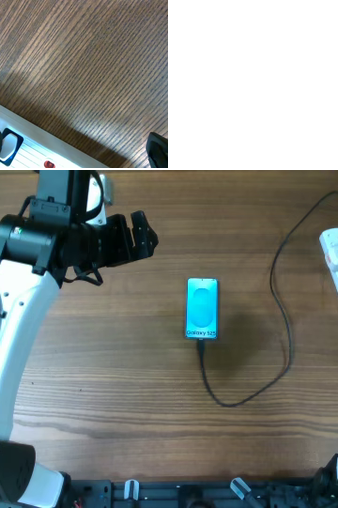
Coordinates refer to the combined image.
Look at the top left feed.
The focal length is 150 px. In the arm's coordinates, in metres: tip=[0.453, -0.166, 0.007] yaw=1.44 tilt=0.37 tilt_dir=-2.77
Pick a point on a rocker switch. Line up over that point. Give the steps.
Rocker switch: at (11, 144)
Going straight down, the gripper lands at: (78, 126)
Error right in the image ≈ -0.043 m
Error up in the image ≈ -0.008 m
Image right, in the arm's axes = (cos(yaw), sin(yaw)) = (cos(1.44), sin(1.44)) = (0.130, 0.991)
Image up, in the arm's axes = (-sin(yaw), cos(yaw)) = (-0.991, 0.130)
Move = error right × image right + error up × image up = -0.043 × (0.130, 0.991) + (-0.008) × (-0.991, 0.130) = (0.002, -0.044) m
Target = tip + move = (0.453, -0.166) + (0.002, -0.044) = (0.455, -0.210) m
Distance to move = √(0.002² + (-0.044)²) = 0.044 m
Already lined up (within 0.02 m)? 0.044 ≥ 0.02, so no
